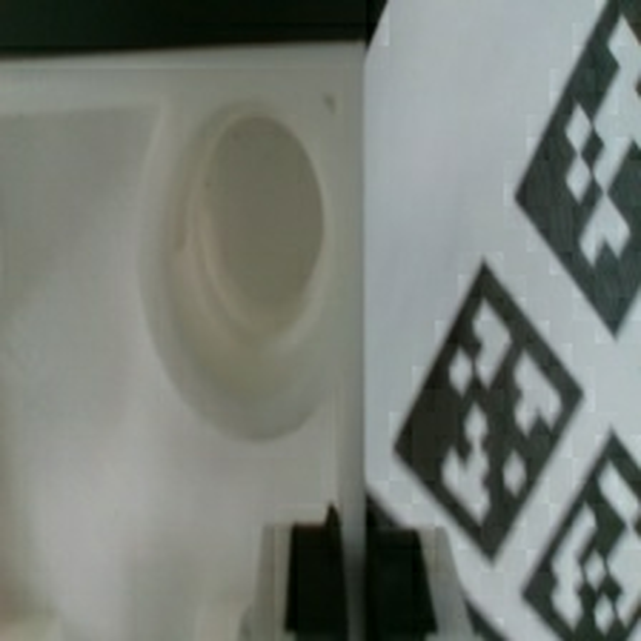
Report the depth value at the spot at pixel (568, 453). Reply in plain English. The spot at pixel (568, 453) appears at a camera distance of 0.162m.
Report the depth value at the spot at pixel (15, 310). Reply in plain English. The spot at pixel (15, 310) appears at a camera distance of 0.098m.
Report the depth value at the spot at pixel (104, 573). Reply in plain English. The spot at pixel (104, 573) appears at a camera distance of 0.110m.
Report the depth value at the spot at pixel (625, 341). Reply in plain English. The spot at pixel (625, 341) appears at a camera distance of 0.155m.
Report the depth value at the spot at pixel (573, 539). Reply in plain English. The spot at pixel (573, 539) appears at a camera distance of 0.169m.
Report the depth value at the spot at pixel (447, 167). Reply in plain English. The spot at pixel (447, 167) appears at a camera distance of 0.141m.
